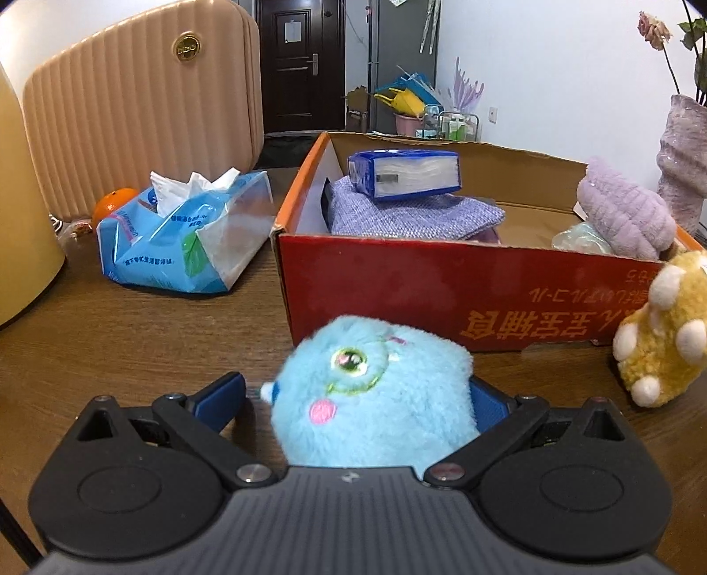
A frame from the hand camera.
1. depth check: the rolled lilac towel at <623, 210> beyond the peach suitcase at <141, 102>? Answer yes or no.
No.
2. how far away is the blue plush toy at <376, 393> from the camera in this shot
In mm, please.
The depth is 113 millimetres.
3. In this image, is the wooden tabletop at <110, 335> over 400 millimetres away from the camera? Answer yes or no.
No.
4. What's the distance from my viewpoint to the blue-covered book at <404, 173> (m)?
The blue-covered book at <404, 173> sits about 0.170 metres away.
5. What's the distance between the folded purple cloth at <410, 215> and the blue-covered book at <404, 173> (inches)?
Just about 0.9 inches.
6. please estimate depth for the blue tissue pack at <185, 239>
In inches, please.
I'd say 7.8 inches.
